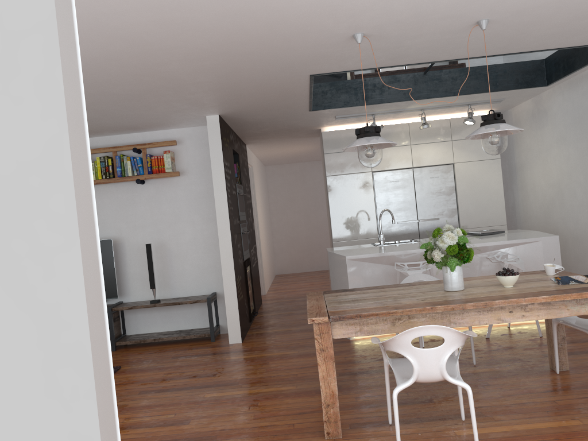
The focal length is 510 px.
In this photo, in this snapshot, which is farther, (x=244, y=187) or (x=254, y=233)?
(x=254, y=233)

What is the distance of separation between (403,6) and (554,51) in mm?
3299

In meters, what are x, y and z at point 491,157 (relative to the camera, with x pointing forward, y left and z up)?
(6.98, -2.71, 0.87)

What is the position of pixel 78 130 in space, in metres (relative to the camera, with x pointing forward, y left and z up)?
(1.17, 0.49, 0.21)

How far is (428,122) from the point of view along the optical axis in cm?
699

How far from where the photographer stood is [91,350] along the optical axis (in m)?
1.12

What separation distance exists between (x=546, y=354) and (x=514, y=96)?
335cm

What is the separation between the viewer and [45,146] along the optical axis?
3.66 feet

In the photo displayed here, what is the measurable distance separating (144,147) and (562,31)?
437 cm

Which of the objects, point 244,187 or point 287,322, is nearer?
point 287,322

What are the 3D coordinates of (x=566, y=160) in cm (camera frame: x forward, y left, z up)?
(574, -307, 68)

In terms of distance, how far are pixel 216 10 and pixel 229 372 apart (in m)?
3.05

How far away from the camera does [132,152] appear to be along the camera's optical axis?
612 cm

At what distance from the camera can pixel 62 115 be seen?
3.65 ft

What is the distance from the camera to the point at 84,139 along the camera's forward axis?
1192mm

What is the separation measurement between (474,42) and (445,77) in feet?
6.45

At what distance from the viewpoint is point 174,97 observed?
15.1ft

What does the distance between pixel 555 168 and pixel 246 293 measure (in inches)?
157

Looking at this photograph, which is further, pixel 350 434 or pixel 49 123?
pixel 350 434

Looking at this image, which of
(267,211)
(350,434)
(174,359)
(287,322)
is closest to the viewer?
(350,434)

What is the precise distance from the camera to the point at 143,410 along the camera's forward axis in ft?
12.4

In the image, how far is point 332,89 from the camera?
5.80 meters

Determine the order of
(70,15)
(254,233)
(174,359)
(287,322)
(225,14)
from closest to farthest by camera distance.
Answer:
(70,15)
(225,14)
(174,359)
(287,322)
(254,233)
